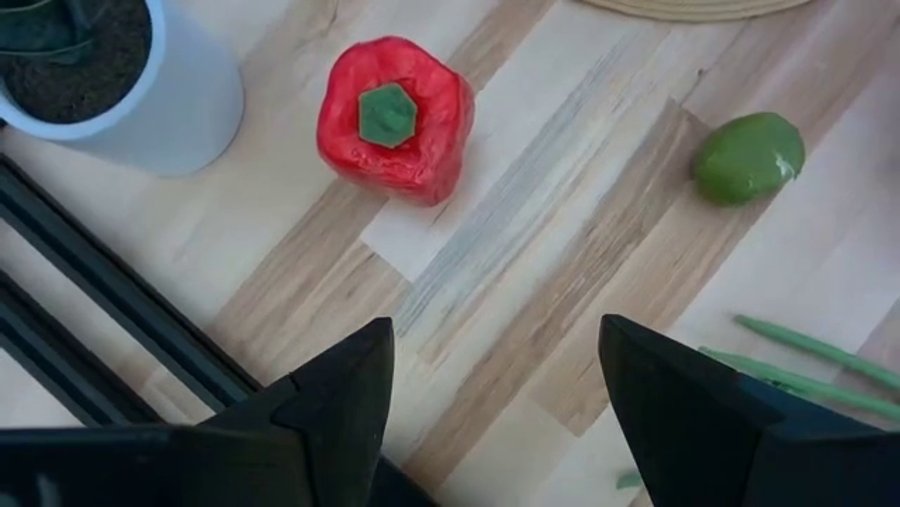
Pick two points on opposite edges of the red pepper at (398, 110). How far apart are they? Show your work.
Real size ≈ 6.4 cm
Opposite edges: (374, 185), (420, 48)
Size in the image = √((420 − 374)² + (185 − 48)²) = 145 px
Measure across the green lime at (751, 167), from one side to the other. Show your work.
Real size ≈ 4.2 cm
Opposite edges: (733, 120), (762, 194)
Size in the image = √((762 − 733)² + (194 − 120)²) = 79 px
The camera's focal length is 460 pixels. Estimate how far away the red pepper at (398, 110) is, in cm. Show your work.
Distance from the camera = focal length × real size / size in the image = 460 × 6.4 / 145 = 20.3 cm
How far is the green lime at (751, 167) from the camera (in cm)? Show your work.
Distance from the camera = focal length × real size / size in the image = 460 × 4.2 / 79 = 24.5 cm
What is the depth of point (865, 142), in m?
0.264
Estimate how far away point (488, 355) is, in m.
0.264
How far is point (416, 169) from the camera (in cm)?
20.4
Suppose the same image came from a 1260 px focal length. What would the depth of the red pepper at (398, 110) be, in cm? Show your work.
Distance from the camera = focal length × real size / size in the image = 1260 × 6.4 / 145 = 55.6 cm
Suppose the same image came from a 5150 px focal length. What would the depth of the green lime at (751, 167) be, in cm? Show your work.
Distance from the camera = focal length × real size / size in the image = 5150 × 4.2 / 79 = 273.8 cm
